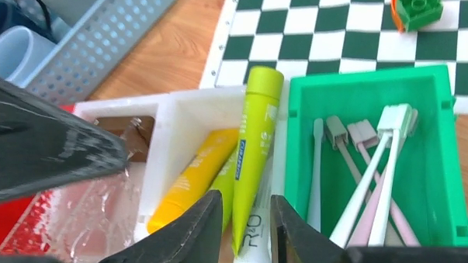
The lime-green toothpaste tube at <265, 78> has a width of 2.2 centimetres.
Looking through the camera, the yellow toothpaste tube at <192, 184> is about 29.3 centimetres away.
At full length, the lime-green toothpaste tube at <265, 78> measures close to 14.6 centimetres.
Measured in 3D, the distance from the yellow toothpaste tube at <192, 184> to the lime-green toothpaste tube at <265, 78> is 11.1 centimetres.
